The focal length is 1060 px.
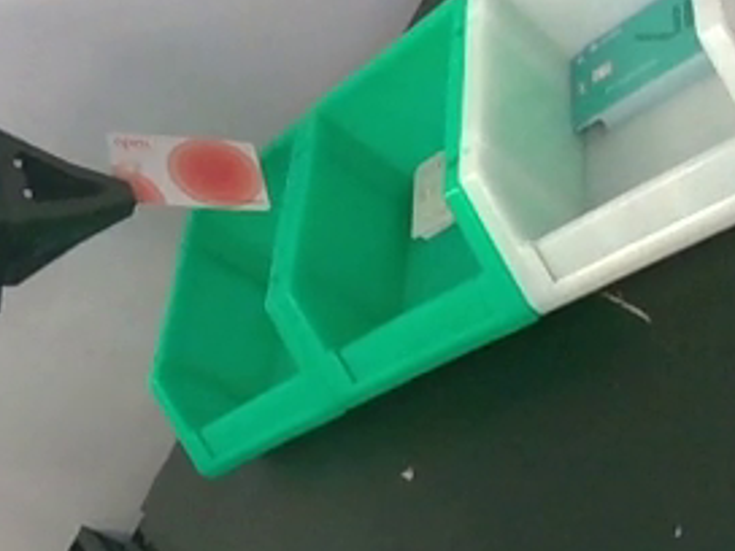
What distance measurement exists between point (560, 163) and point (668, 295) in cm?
9.3

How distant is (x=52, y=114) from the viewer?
714mm

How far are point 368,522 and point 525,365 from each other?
10.9 centimetres

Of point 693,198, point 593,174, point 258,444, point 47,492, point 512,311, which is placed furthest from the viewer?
point 47,492

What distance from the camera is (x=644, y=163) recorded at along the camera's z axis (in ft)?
1.652

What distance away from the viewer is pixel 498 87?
502mm

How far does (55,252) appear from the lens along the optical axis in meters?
0.514

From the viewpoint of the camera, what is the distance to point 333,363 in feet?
1.725

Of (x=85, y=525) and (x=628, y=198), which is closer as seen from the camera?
(x=628, y=198)

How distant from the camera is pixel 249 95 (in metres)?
0.786

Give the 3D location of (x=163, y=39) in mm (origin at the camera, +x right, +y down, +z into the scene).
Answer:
(-144, -165, 747)

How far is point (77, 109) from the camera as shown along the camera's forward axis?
2.366 ft

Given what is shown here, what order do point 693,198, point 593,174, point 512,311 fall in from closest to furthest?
1. point 693,198
2. point 512,311
3. point 593,174

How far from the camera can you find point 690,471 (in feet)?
1.309

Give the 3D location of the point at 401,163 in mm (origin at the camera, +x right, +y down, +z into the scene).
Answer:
(18, -65, 637)

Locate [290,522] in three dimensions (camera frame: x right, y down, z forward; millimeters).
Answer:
(-42, 135, 569)

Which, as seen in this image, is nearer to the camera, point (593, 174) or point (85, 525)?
point (593, 174)

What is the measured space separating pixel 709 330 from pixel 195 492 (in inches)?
14.12

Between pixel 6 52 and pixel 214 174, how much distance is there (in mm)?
213

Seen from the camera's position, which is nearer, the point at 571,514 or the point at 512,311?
the point at 571,514

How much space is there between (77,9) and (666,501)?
51.0 centimetres

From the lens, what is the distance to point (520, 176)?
1.578 feet

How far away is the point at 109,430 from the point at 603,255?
1.461 ft
